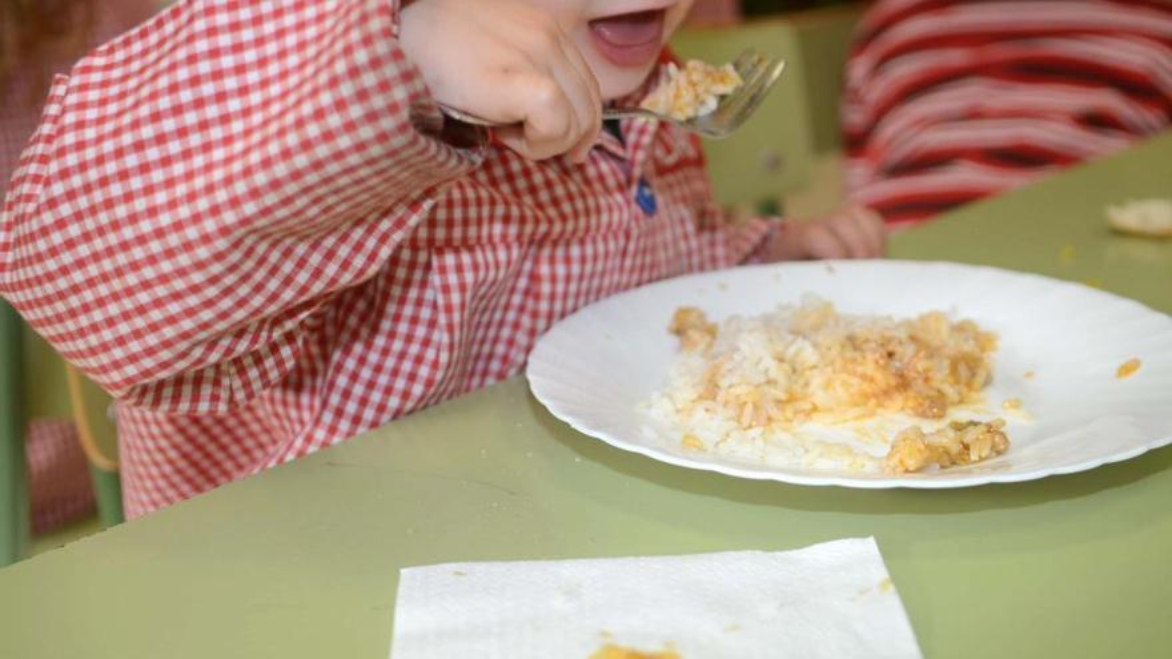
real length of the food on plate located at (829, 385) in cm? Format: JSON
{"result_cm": 12.6}
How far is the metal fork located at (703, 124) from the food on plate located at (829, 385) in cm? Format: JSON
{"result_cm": 14.6}
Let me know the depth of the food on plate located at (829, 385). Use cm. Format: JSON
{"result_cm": 70.0}
